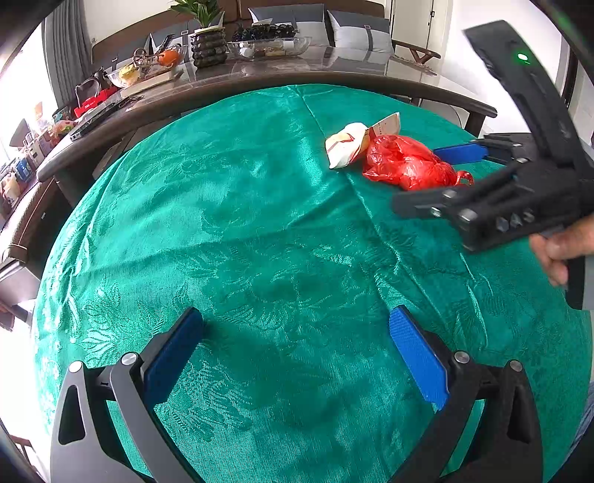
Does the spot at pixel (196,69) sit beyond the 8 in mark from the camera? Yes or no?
Yes
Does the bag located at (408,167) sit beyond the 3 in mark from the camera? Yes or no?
Yes
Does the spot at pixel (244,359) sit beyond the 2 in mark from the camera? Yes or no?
Yes
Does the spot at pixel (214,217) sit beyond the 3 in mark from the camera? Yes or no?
Yes
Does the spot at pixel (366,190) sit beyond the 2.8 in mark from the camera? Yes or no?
Yes
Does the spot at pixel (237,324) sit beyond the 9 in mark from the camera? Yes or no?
No
